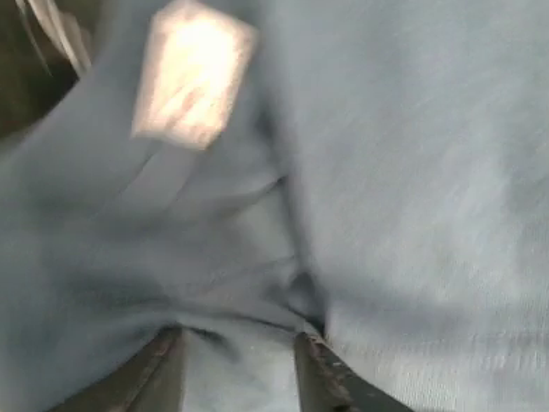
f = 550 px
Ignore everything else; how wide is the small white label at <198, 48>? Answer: Approximately 2 centimeters
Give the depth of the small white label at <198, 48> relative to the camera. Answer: Approximately 12 centimeters
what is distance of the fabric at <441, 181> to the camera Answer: Approximately 14 centimeters
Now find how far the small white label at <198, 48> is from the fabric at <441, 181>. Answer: Approximately 7 centimeters
